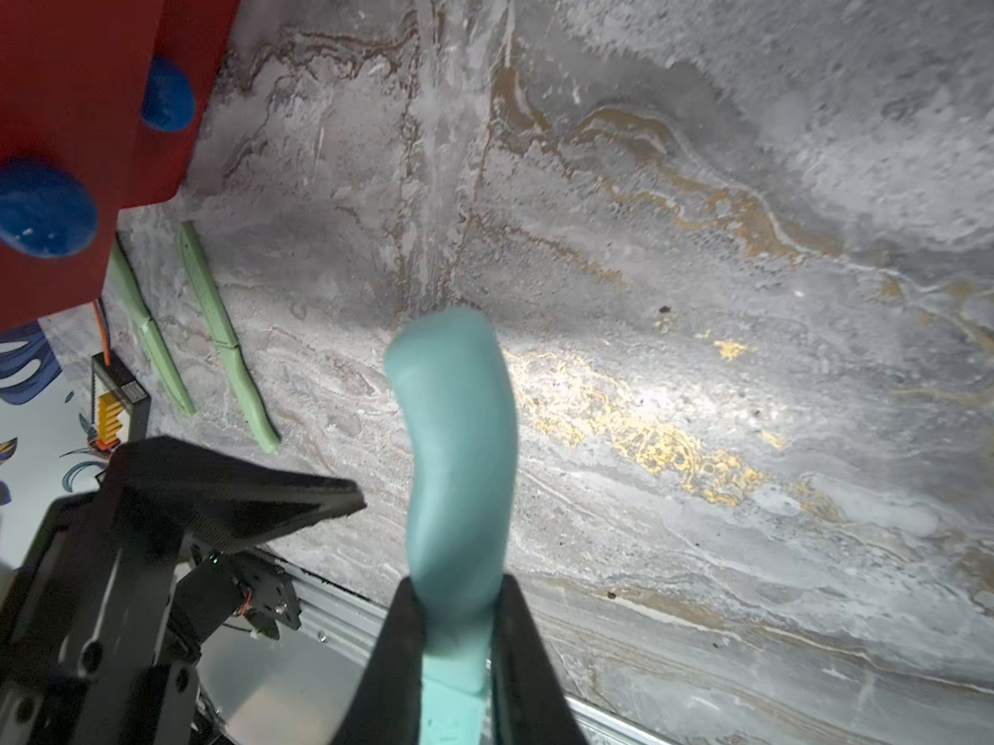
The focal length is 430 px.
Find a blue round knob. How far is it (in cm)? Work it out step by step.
Pixel: (37, 207)
Opposite edges: (19, 251), (57, 169)
Apparent size = sqrt((57 - 19)**2 + (251 - 169)**2) = 90 px
Physical size ~ 2.9 cm
Distance = focal length * physical size / apparent size = 430 * 2.9 / 90 = 13.9 cm
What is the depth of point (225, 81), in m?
0.24
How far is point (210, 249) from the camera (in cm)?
29.9
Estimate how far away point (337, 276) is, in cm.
25.0
